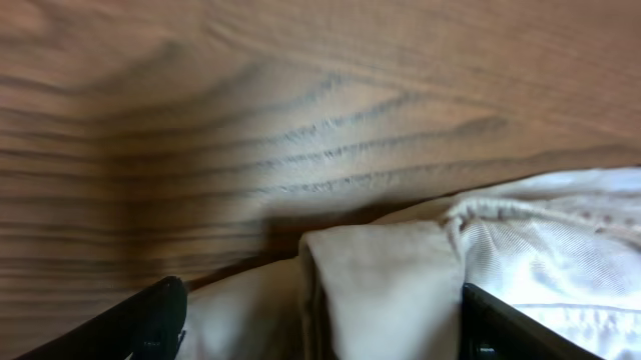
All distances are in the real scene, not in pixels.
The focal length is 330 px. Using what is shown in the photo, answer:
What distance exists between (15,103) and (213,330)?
100 mm

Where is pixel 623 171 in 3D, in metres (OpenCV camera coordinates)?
(0.162, -0.005, 0.173)

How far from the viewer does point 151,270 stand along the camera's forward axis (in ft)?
0.386

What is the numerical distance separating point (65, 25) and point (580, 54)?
0.228 metres

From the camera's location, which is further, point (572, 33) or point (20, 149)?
point (572, 33)

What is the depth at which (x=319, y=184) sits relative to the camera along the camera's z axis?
13.3 cm

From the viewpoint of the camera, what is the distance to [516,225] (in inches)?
5.61

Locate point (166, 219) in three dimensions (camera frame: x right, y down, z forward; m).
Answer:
(-0.057, 0.014, 0.118)

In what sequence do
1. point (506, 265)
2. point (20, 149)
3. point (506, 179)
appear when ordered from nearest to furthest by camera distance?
1. point (20, 149)
2. point (506, 265)
3. point (506, 179)

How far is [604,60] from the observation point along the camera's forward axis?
0.563 feet

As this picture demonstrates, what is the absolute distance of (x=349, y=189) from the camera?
136 mm

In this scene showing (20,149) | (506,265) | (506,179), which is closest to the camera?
(20,149)

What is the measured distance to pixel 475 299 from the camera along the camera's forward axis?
0.273 ft

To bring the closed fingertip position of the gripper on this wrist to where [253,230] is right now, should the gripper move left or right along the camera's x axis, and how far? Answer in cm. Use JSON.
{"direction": "left", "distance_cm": 2.5}

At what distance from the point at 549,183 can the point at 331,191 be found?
114 millimetres

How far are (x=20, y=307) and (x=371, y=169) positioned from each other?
13.4cm

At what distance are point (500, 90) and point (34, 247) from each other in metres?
0.199

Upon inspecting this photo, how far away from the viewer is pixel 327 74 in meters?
0.132

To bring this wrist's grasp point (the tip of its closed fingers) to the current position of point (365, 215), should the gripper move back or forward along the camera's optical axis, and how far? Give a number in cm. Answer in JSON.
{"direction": "forward", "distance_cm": 4.4}

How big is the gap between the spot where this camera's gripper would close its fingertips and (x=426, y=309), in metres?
0.030

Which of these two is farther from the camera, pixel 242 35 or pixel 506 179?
pixel 506 179

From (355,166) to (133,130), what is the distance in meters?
0.084

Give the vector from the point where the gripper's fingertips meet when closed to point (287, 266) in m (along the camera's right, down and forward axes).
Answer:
(-0.012, 0.000, 0.031)

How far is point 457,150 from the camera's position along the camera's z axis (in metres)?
0.150

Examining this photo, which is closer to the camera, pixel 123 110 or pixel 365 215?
pixel 123 110

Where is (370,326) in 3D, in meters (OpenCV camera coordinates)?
(0.012, 0.037, 0.083)

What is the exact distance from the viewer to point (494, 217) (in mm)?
145
